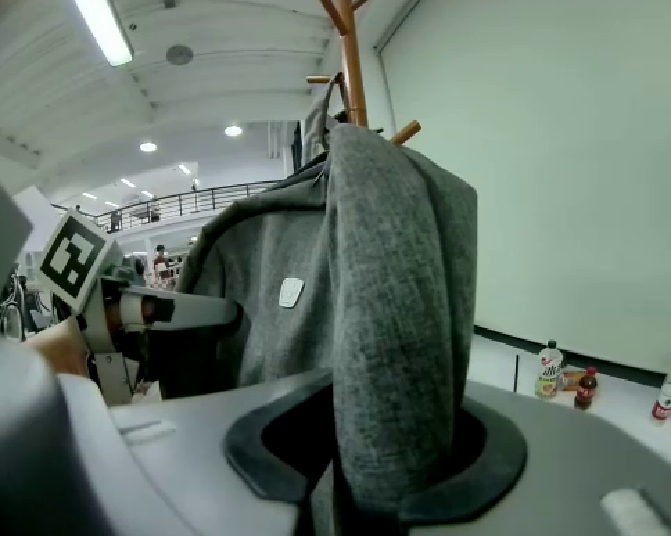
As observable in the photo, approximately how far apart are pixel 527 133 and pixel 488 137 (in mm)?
183

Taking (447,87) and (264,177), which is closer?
(447,87)

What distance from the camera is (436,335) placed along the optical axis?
6.1 centimetres

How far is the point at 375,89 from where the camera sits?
48.32 inches

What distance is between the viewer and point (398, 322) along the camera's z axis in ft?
0.20

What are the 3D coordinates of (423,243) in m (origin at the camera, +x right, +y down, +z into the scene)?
(0.030, -0.009, 0.068)

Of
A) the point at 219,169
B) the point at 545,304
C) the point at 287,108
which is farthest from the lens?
the point at 219,169

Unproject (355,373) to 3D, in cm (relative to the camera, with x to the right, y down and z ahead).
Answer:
(0.5, 3.4, 6.3)

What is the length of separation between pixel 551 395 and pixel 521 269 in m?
0.51

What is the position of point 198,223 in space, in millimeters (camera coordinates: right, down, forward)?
(-3835, -1210, 5513)

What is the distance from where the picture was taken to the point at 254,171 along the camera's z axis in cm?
619.4

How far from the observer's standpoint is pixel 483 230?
0.81 meters

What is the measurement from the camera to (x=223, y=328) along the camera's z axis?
0.596 ft

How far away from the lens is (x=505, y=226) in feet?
2.27

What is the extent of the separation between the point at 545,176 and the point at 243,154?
7.19m

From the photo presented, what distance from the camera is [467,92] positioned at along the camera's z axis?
2.247 ft

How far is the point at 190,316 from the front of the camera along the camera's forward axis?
6.48 inches

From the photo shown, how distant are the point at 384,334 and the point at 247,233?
172 mm

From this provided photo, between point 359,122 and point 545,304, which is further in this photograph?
point 545,304

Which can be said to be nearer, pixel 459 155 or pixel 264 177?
pixel 459 155

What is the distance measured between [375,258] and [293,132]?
22.888 ft

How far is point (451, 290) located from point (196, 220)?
700.5 cm

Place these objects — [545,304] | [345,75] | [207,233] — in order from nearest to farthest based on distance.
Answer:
1. [207,233]
2. [345,75]
3. [545,304]
